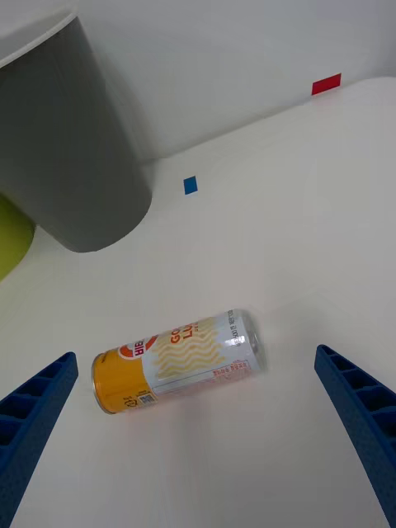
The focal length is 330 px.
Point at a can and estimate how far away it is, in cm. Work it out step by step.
Position in the image: (180, 359)
Edges: (166, 332), (186, 394)
Apparent span = sqrt((186 - 166)**2 + (394 - 332)**2) = 65 px
Real span ~ 5.1 cm
Depth = focal length * real span / apparent span = 330 * 5.1 / 65 = 25.9 cm
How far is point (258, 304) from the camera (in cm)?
31.0
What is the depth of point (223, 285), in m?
0.34
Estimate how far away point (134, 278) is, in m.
0.39
